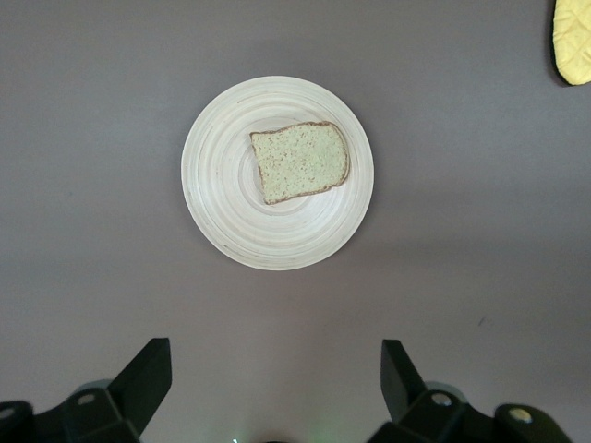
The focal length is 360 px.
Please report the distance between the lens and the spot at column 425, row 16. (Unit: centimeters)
54.9 cm
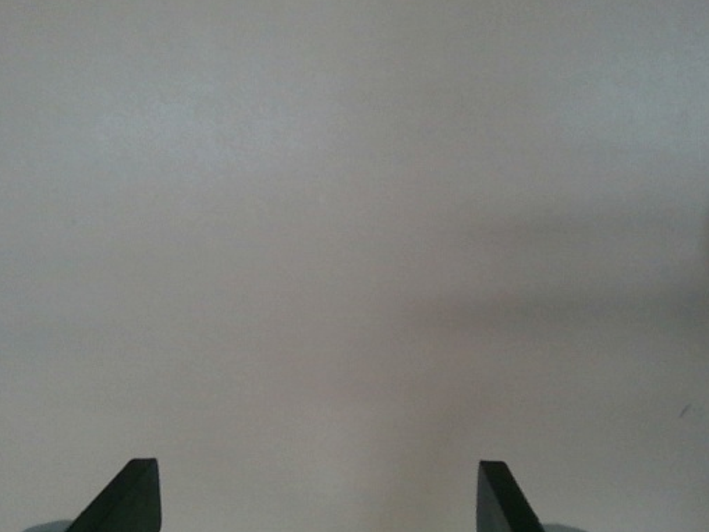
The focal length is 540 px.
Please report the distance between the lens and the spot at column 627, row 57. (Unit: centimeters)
56.9 cm
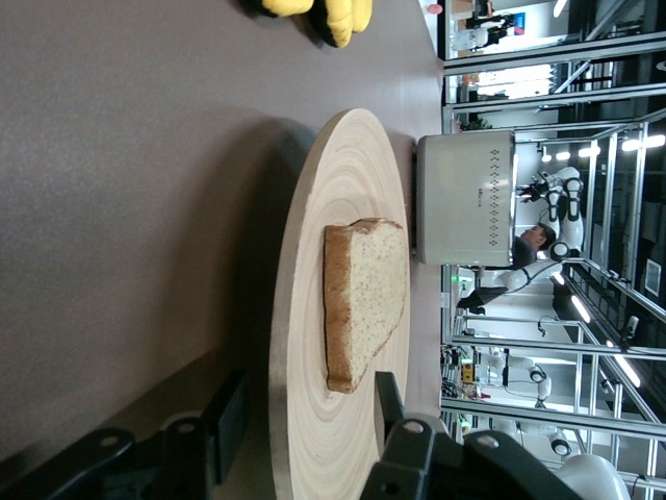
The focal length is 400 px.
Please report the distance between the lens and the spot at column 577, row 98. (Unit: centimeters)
170.2 cm
